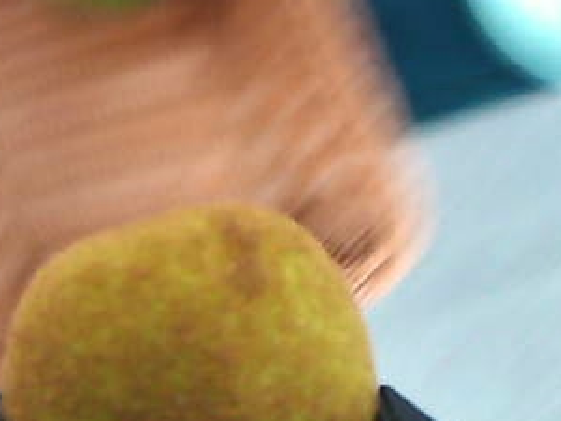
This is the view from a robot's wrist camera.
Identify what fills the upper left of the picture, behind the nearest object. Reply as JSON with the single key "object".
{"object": "blurry orange-brown container, possibly a basket or bowl"}

Between the surface at (455, 414) and the surface at (348, 64), what's closest to the camera?
Between the surface at (348, 64) and the surface at (455, 414), the nearer to the camera turns out to be the surface at (348, 64).

depth from camera for the surface at (174, 253)
[centimeters]
Looking through the camera, the surface at (174, 253) is about 11.8 centimeters away.

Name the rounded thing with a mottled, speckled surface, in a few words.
a yellowish-brown fruit or vegetable

How far is the spot at (86, 116) from me, looking through this camera, in centimeters?
By my estimate, the spot at (86, 116) is 36.2 centimeters from the camera.

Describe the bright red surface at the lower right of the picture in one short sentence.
The surface at the lower right is pale bluish-grey, not bright red.

